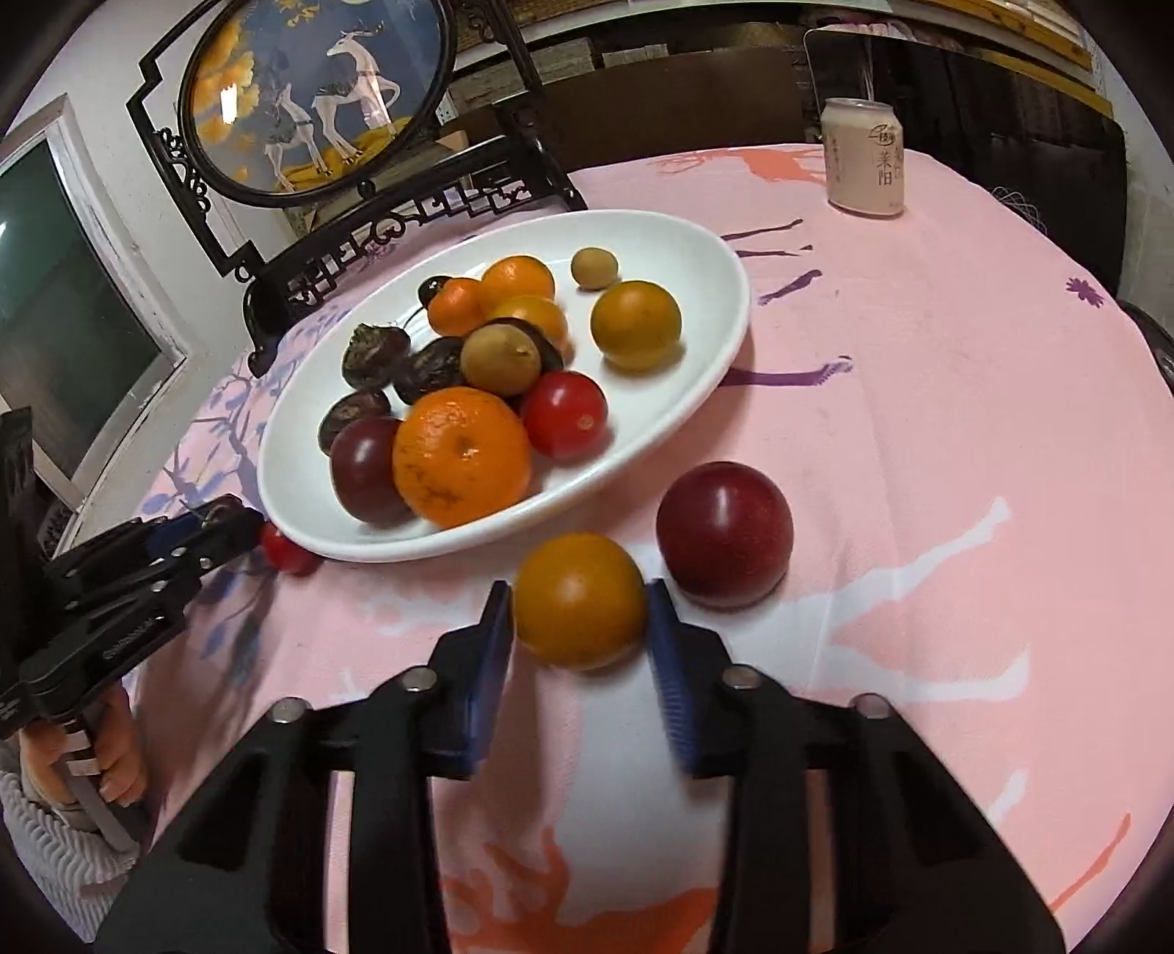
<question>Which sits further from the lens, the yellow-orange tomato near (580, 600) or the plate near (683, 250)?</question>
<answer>the plate</answer>
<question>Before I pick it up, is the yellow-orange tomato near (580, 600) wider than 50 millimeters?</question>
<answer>no</answer>
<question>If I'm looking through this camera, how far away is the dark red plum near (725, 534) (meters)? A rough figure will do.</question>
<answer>approximately 0.10 meters</answer>
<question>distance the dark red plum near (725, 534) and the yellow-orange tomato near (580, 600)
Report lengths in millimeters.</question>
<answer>approximately 37 millimeters</answer>
